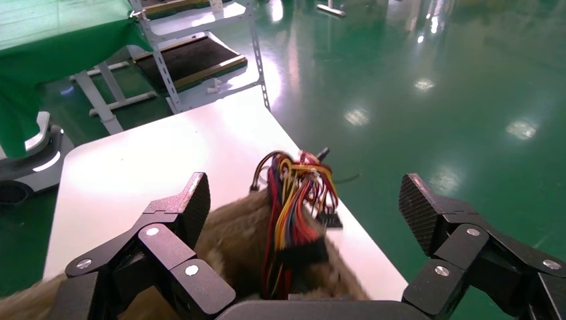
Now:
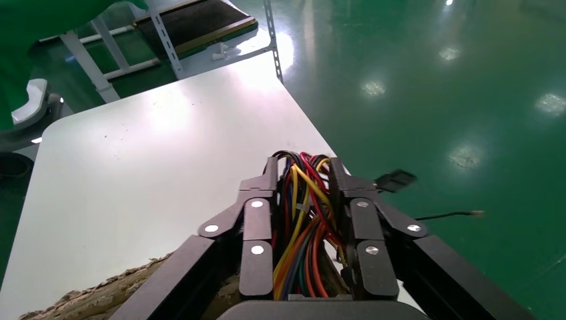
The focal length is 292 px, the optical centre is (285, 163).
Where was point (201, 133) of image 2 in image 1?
[203, 157]
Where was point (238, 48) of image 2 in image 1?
[230, 83]
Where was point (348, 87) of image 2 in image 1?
[330, 116]
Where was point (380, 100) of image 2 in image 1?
[362, 127]
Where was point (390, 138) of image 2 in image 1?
[369, 161]
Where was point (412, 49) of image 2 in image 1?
[388, 81]
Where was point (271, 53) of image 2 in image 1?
[259, 87]
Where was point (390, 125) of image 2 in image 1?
[370, 149]
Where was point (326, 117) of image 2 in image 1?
[312, 143]
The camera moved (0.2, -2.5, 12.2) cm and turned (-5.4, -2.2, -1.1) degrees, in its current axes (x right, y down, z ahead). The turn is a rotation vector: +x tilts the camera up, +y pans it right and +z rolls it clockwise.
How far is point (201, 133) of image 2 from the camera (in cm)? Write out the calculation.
Same point in image 1: (203, 157)
Lens distortion: small
Without the rotation = (203, 157) rotated by (5.4, 2.2, 1.1) degrees = (215, 128)
Disparity in x = 215 - 201 = 14 px
Pixels from centre = 215 - 285 = -70 px
Depth = (focal length · move right - pixels from centre · move ahead) / disparity = (292 · 0.2 - (-70) · 12.2) / 14 = (58.4 - (-854)) / 14 = 912.4 / 14 = 65.2 cm
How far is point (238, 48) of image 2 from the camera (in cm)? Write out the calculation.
Same point in image 1: (230, 83)
Lens distortion: small
Without the rotation = (230, 83) rotated by (5.4, 2.2, 1.1) degrees = (242, 52)
Disparity in x = 242 - 238 = 4 px, too small to triangulate
Depth ≈ 147.9 cm
